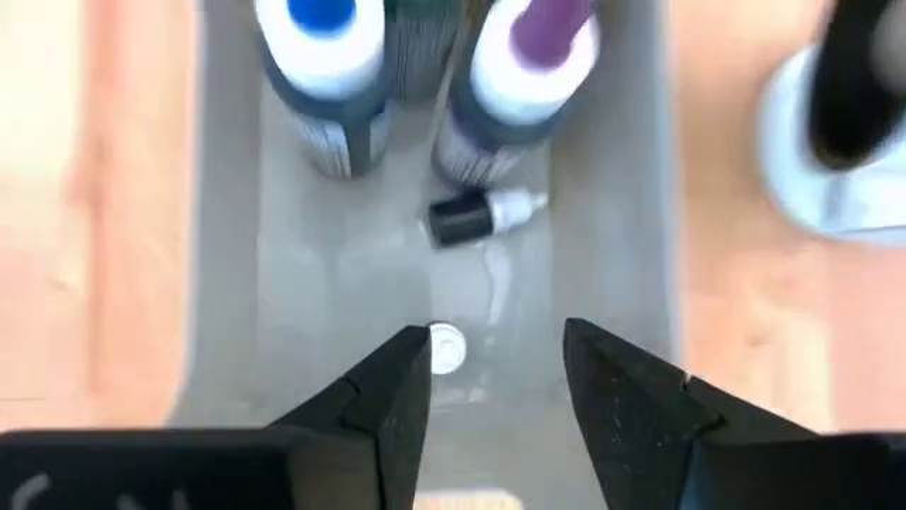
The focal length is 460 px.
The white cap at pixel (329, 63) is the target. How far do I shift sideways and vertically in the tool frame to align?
left: 0.039 m, then up: 0.060 m
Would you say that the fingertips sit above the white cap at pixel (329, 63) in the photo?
no
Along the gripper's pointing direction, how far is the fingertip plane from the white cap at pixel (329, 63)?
0.014 m
